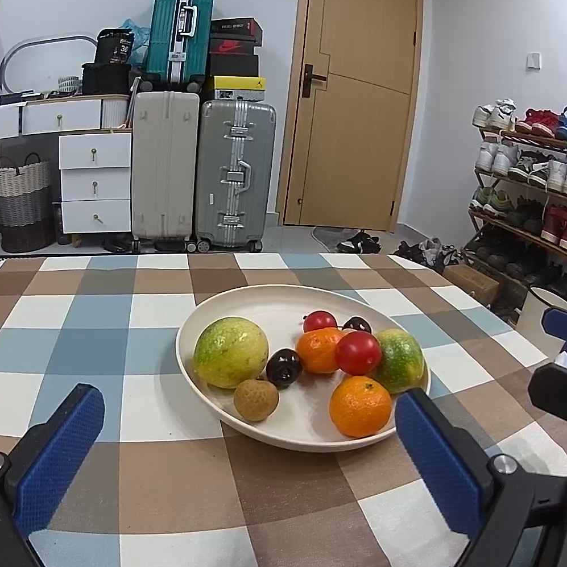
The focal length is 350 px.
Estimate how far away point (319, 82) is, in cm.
214.8
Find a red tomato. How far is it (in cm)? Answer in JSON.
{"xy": [358, 352], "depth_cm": 25.7}
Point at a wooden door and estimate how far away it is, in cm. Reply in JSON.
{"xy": [358, 78], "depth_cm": 216.3}
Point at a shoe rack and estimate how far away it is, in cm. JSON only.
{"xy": [537, 174], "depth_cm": 117.9}
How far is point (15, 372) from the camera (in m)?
0.26
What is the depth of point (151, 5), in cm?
162.0
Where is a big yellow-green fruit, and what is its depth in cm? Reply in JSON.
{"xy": [231, 352], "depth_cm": 25.7}
